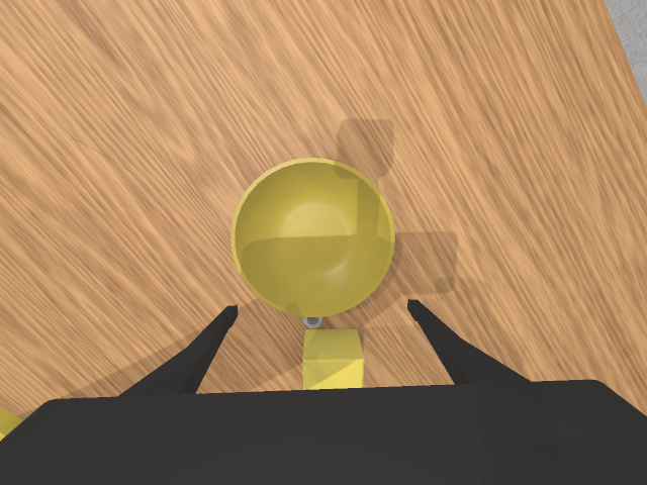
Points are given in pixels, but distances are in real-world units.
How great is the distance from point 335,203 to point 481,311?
171 millimetres

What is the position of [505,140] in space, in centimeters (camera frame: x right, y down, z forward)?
(14.7, -8.2, 23.6)

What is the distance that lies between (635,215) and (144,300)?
438mm

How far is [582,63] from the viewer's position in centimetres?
22.3

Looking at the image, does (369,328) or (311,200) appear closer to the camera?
(311,200)

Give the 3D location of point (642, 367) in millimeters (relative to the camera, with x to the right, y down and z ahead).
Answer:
(315, 123, 288)

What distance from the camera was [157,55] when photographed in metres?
0.217

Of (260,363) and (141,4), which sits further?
(260,363)

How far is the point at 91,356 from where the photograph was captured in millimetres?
275

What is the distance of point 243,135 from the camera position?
9.10 inches

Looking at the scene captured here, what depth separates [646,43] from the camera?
77.5 centimetres

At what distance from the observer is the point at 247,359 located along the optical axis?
0.278 m

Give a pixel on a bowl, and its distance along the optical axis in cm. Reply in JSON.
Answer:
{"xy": [312, 237], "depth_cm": 24.7}

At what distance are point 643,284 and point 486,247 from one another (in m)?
0.154

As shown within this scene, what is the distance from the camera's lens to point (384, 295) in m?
0.265

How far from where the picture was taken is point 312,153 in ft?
0.772

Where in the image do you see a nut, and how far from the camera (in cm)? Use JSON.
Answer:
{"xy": [312, 322], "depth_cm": 26.5}

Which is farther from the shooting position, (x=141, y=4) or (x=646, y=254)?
(x=646, y=254)

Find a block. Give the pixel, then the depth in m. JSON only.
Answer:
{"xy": [333, 360], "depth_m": 0.227}

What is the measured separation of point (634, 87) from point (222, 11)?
0.319 m
